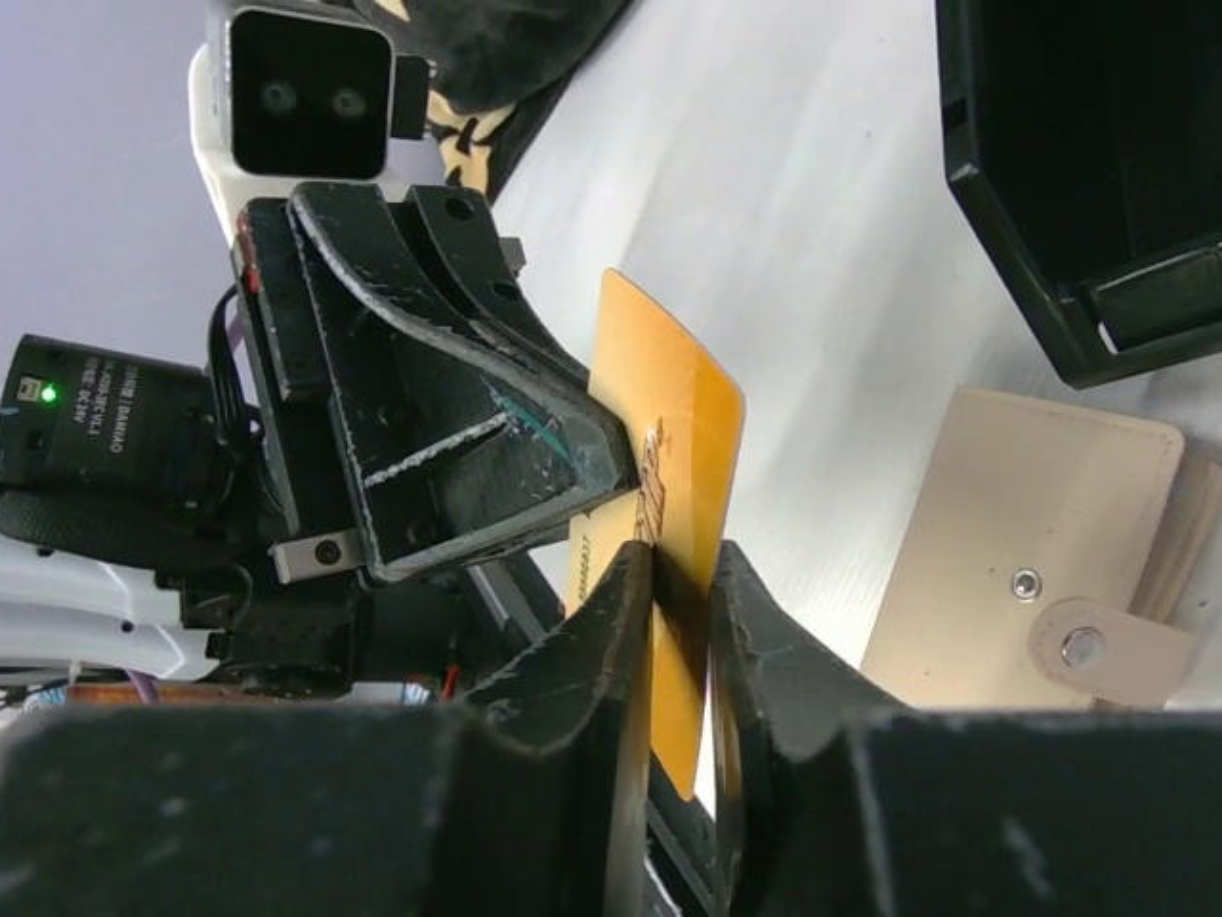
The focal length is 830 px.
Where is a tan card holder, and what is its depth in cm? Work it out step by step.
Position in the image: (1066, 514)
Edges: (908, 532), (1177, 599)
Size in the image = √((1177 − 908)² + (599 − 532)²) = 277 px
True size ≈ 7.6 cm
Distance from the camera = focal length × true size ÷ size in the image = 830 × 7.6 ÷ 277 = 22.8 cm
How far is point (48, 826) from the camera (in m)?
0.031
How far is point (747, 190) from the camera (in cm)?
38.3
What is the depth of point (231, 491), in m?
0.267
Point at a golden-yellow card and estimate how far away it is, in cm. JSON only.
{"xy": [673, 396], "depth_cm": 13.2}
